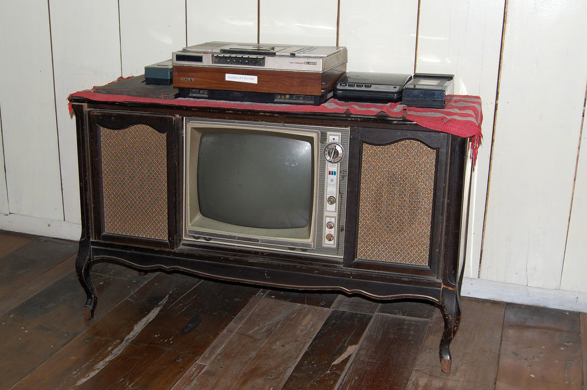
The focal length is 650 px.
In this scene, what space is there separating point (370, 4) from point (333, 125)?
0.59 metres

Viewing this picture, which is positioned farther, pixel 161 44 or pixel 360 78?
pixel 161 44

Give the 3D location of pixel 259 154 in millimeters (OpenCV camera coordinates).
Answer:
(-97, -115, 1868)

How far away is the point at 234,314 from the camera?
215 cm

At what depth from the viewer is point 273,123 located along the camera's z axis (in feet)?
5.96

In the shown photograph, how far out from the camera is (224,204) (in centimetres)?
194

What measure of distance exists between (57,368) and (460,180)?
1.23m

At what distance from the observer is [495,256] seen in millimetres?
2255

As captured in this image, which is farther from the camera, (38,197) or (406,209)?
(38,197)

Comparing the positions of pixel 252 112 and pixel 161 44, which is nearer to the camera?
pixel 252 112

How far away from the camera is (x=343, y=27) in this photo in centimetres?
219

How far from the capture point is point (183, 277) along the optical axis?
7.97 feet

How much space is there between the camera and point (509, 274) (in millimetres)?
2254

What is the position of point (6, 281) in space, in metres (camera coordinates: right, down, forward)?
(-1.05, 0.32, 2.37)

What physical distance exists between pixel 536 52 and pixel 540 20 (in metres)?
0.09

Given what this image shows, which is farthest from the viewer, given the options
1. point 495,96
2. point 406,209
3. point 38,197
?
point 38,197

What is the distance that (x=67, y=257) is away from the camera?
8.49 ft

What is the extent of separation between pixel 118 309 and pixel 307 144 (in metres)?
0.89

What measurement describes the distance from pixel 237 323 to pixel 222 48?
86 cm

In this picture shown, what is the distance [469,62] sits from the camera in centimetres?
211

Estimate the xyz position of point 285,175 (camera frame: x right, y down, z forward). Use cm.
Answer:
(-2, -6, 187)

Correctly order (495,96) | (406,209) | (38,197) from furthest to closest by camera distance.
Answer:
(38,197)
(495,96)
(406,209)

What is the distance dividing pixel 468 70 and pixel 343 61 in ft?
1.38
